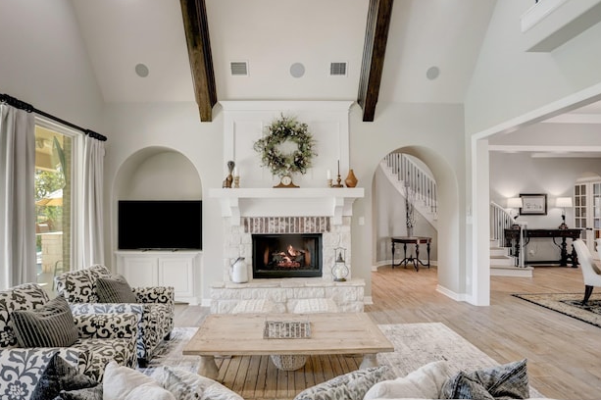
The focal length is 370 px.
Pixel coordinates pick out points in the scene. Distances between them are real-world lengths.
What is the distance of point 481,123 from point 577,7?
2.24m

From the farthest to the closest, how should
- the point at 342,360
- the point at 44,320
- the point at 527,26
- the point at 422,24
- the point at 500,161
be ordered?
1. the point at 500,161
2. the point at 422,24
3. the point at 527,26
4. the point at 342,360
5. the point at 44,320

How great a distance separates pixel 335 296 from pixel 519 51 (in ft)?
12.5

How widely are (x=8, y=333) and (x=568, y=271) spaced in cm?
987

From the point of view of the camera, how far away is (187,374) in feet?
4.59

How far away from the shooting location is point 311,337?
2.79 meters

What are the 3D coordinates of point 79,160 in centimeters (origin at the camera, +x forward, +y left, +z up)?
(486, 290, 52)

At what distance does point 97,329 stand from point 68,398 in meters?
1.94

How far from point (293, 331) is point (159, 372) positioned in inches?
65.2

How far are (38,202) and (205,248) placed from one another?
2125mm

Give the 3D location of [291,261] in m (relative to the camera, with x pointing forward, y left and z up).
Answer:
(5.48, 0.13, -0.91)

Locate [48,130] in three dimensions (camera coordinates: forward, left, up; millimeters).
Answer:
(4305, 2937, 805)

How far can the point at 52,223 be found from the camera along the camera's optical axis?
4.37m

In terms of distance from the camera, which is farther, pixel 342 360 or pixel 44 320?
pixel 342 360

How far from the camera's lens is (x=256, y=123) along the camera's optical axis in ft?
17.8

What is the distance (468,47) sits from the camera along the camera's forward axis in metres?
5.17

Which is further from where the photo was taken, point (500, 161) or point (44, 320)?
point (500, 161)

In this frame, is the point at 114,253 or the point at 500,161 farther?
the point at 500,161

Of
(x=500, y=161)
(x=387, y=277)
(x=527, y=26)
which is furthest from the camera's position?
(x=500, y=161)

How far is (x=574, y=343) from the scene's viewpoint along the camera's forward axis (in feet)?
12.6

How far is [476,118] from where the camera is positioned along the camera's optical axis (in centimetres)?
541

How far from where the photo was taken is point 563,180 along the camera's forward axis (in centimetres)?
922

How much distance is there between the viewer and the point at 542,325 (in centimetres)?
445
